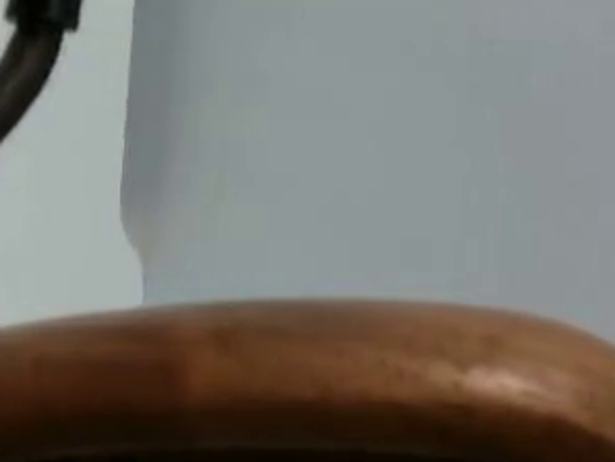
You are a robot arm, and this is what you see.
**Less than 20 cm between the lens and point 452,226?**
No.

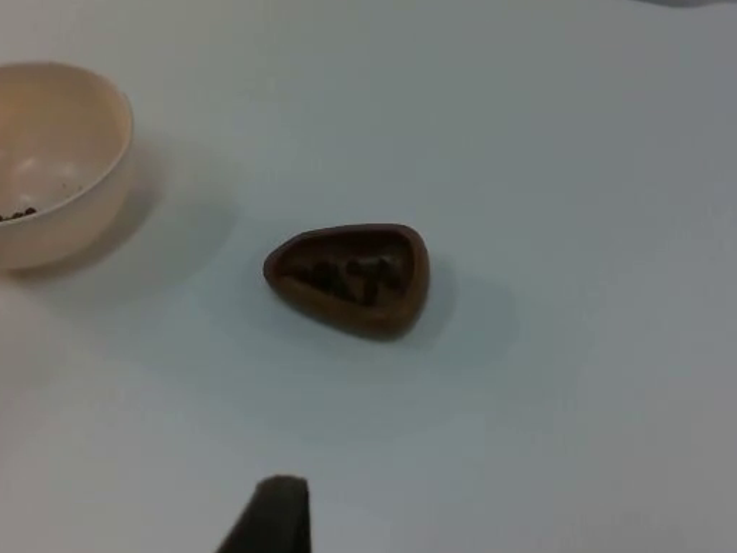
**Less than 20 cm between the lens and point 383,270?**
No.

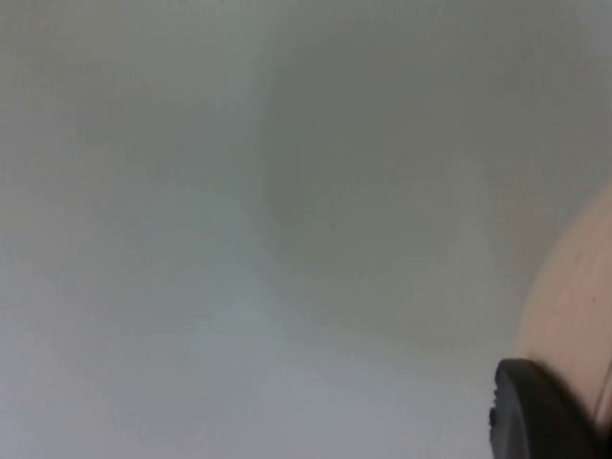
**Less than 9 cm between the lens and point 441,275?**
No.

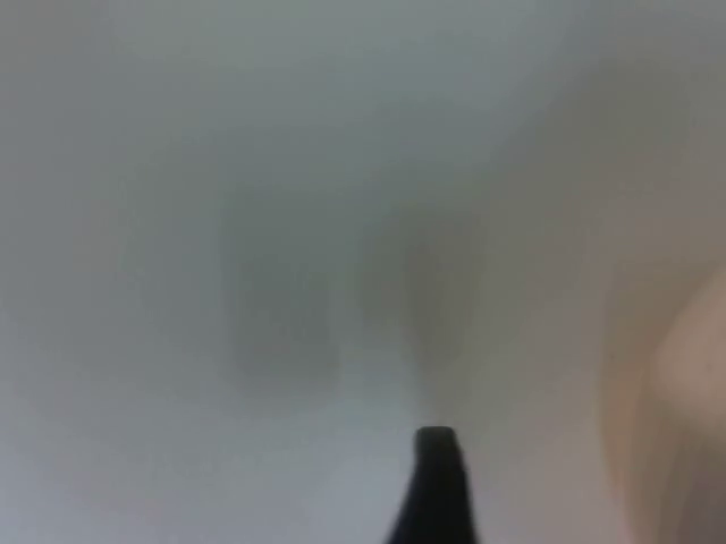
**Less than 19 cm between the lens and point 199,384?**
Yes.

